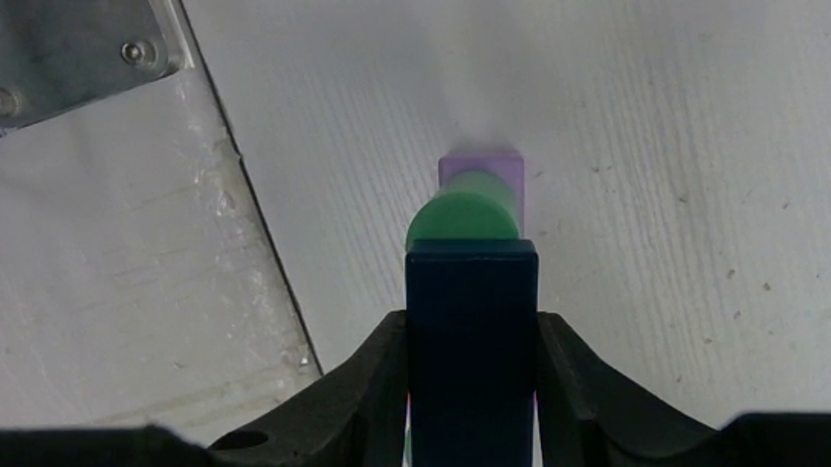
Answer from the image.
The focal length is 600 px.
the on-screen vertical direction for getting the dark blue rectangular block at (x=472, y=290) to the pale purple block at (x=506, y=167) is up
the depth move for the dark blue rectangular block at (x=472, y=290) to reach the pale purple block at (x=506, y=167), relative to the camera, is farther
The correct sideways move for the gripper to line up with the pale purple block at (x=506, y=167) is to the right.
